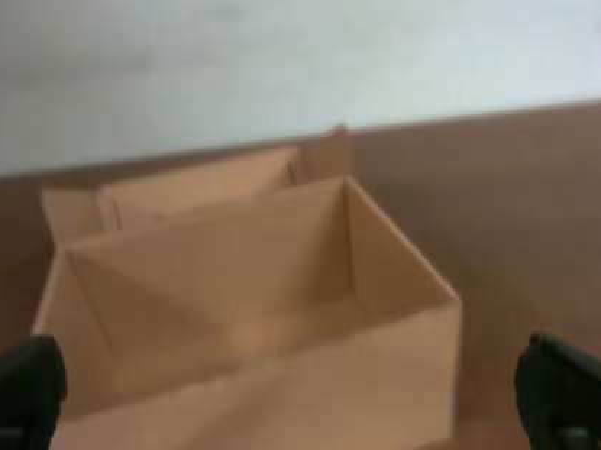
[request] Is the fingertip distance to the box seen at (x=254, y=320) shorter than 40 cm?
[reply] yes
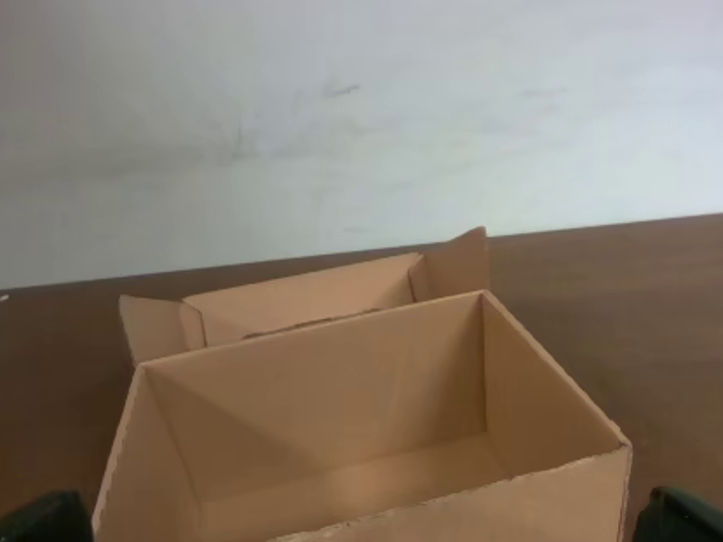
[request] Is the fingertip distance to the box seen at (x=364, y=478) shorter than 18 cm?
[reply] no
